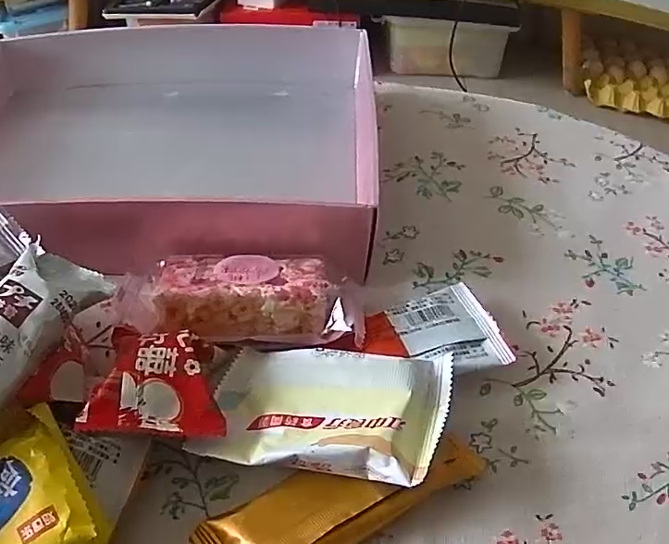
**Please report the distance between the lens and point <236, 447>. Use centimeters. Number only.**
23.0

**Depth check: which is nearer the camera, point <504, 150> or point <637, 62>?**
point <504, 150>

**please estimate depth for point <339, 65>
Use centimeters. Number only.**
42.8

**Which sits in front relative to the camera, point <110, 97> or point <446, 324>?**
point <446, 324>

